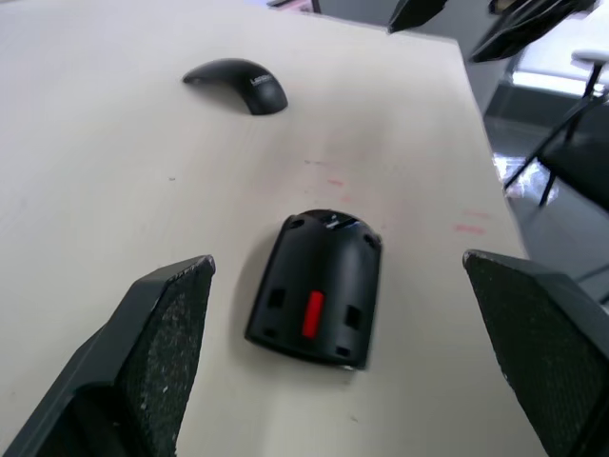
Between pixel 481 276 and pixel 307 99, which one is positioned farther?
pixel 307 99

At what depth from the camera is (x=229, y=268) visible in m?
0.20

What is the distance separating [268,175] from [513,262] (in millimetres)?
207

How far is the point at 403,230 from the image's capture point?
0.808ft

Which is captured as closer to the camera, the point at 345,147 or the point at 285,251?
the point at 285,251

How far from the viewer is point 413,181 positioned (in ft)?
0.96

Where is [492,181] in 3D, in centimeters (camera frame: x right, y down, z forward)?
(15.6, -3.9, 31.0)

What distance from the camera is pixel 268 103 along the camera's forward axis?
34.3cm

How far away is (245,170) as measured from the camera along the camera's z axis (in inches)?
10.71

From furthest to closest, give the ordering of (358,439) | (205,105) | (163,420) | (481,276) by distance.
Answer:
(205,105)
(358,439)
(481,276)
(163,420)

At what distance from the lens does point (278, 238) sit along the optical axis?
7.84 inches

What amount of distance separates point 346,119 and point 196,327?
30.2 cm

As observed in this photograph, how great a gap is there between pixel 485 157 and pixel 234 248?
251 millimetres

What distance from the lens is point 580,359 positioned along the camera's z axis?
6.1cm

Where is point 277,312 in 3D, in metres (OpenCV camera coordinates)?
(-0.013, 0.038, 0.168)

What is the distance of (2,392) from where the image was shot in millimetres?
143

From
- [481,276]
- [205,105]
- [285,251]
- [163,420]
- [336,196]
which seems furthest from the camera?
[205,105]

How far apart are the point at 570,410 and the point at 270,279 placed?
0.434ft

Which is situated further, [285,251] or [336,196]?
[336,196]

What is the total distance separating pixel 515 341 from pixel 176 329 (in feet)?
0.23

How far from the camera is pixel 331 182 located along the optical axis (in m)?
0.28

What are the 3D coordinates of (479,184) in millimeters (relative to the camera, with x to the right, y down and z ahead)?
(141, -36, 303)

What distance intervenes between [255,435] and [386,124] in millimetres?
297
